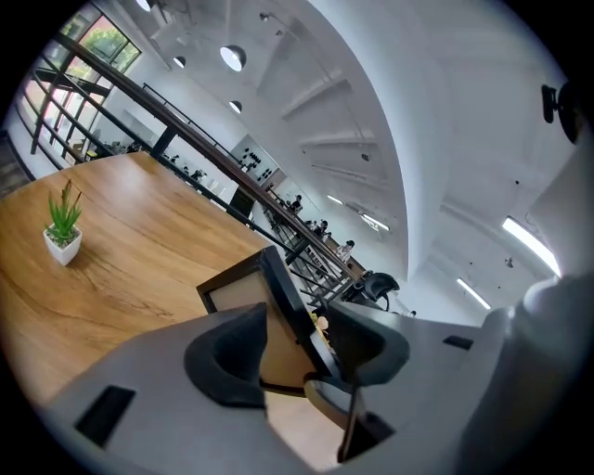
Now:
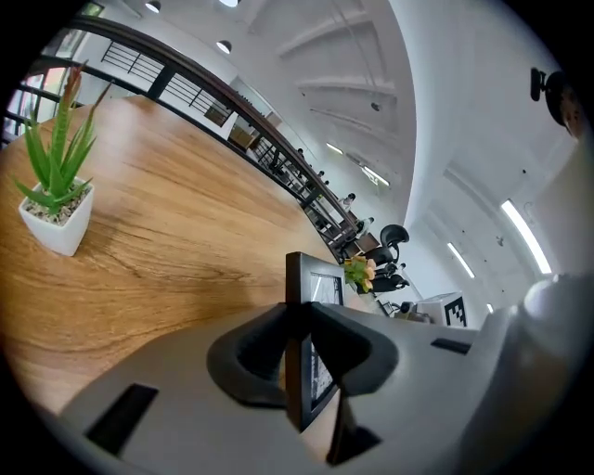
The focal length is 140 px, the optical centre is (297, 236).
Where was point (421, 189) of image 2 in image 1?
[420, 230]
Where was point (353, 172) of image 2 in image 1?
[354, 220]
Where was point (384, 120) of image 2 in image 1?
[376, 168]
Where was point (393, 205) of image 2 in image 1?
[397, 249]
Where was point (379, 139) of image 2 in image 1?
[374, 187]
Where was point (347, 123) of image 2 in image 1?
[344, 176]
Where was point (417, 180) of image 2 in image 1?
[413, 221]
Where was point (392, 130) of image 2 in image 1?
[385, 177]
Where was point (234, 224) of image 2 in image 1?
[179, 273]
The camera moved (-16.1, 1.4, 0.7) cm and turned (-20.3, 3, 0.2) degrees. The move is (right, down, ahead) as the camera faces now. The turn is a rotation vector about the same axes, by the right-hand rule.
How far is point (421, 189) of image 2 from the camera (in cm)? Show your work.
Match in image 1: (420, 230)
Lens distortion: too large to triangulate
Depth ≈ 215.8 cm
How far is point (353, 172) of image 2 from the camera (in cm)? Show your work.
Match in image 1: (354, 220)
Lens distortion: too large to triangulate
Depth ≈ 506.6 cm
